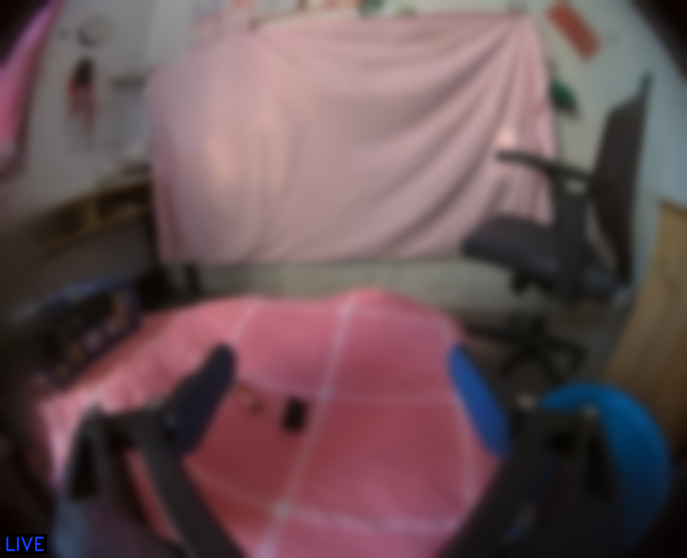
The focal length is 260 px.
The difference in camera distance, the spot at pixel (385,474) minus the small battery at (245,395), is -0.065 m.
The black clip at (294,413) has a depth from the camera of 0.166 m.
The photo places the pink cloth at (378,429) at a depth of 0.151 m.
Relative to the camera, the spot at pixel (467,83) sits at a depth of 0.740 m.
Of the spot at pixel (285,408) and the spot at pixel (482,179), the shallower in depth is the spot at pixel (285,408).
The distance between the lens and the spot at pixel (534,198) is 0.840 m.
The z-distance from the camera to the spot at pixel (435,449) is 0.130 m.
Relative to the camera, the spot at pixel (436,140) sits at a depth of 0.869 m.
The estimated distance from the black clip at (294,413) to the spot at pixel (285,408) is 0.013 m.
